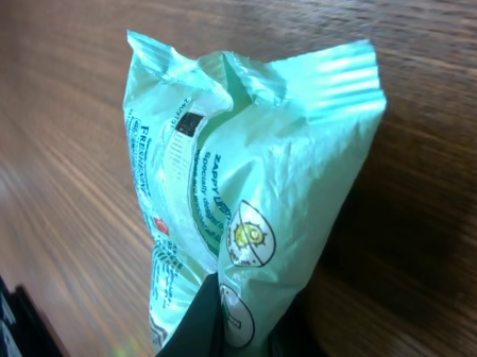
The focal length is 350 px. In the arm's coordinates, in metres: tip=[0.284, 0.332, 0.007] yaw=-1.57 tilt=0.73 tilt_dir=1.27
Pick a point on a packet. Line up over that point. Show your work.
Packet: pixel (251, 176)
Where the gripper would land: (289, 262)
Error right in the image ≈ 0.016 m (measured in the arm's xy plane; from this camera angle, the point appears left of the landing spot)
Error up in the image ≈ 0.039 m
Image right, in the arm's axes = (cos(yaw), sin(yaw)) = (cos(-1.57), sin(-1.57)) = (0.001, -1.000)
Image up, in the arm's axes = (-sin(yaw), cos(yaw)) = (1.000, 0.001)
Move = error right * image right + error up * image up = 0.016 * (0.001, -1.000) + 0.039 * (1.000, 0.001) = (0.039, -0.016) m
New position = tip + move = (0.284, 0.332) + (0.039, -0.016) = (0.323, 0.316) m
Length of the move = sqrt(0.039^2 + (-0.016)^2) = 0.042 m
Lined up already (within 0.02 m)? 0.042 >= 0.02, so no
